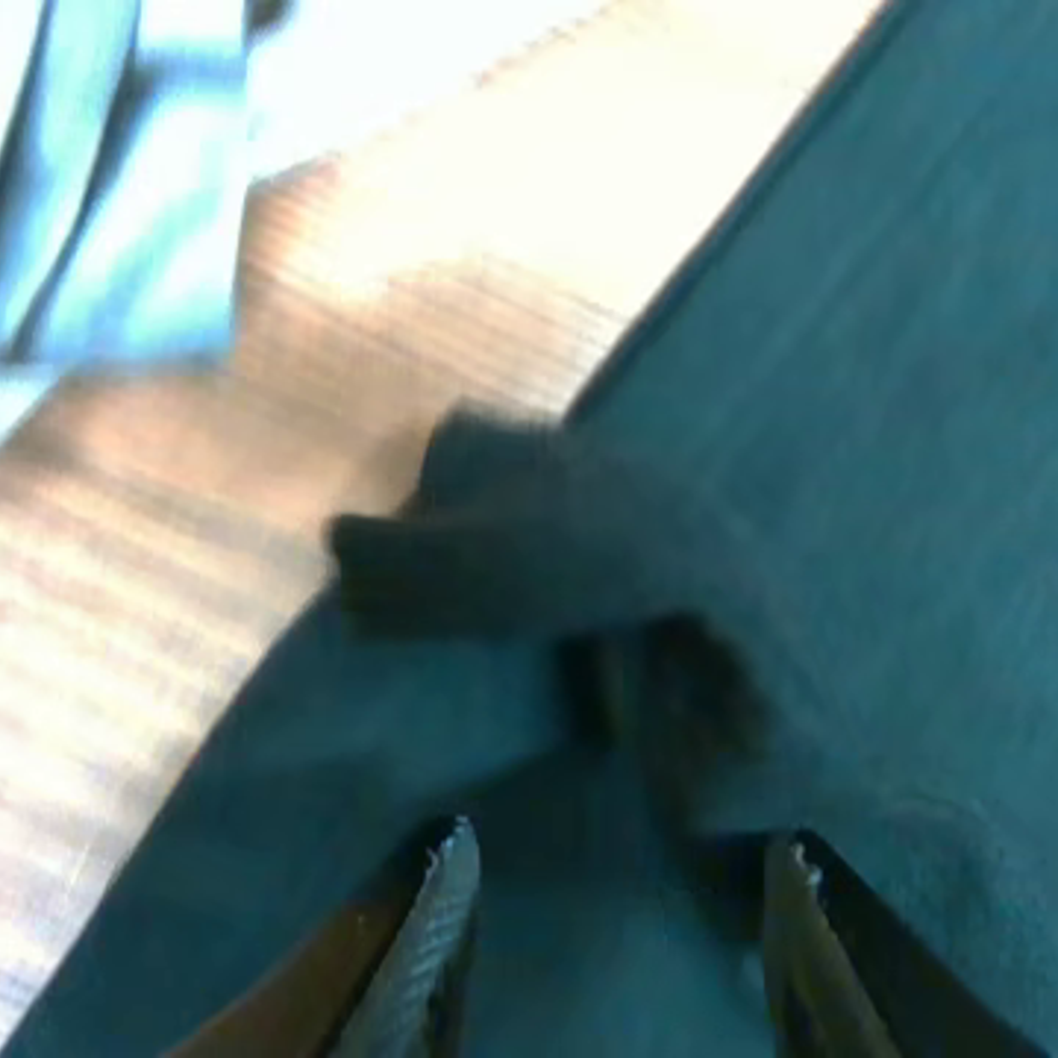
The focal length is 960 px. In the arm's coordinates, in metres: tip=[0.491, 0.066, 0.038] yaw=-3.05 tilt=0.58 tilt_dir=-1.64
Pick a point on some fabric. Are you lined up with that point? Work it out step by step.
Fabric: at (1024, 527)
Where the gripper would land: (587, 798)
Error right in the image ≈ 0.068 m
Error up in the image ≈ 0.041 m
Image right, in the arm's axes = (cos(yaw), sin(yaw)) = (cos(-3.05), sin(-3.05)) = (-0.996, -0.091)
Image up, in the arm's axes = (-sin(yaw), cos(yaw)) = (0.091, -0.996)
Move = error right * image right + error up * image up = 0.068 * (-0.996, -0.091) + 0.041 * (0.091, -0.996) = (-0.064, -0.047) m
New position = tip + move = (0.491, 0.066) + (-0.064, -0.047) = (0.427, 0.019) m
Distance to move = sqrt((-0.064)^2 + (-0.047)^2) = 0.079 m
Lined up (within 0.02 m)? 0.079 >= 0.02, so no
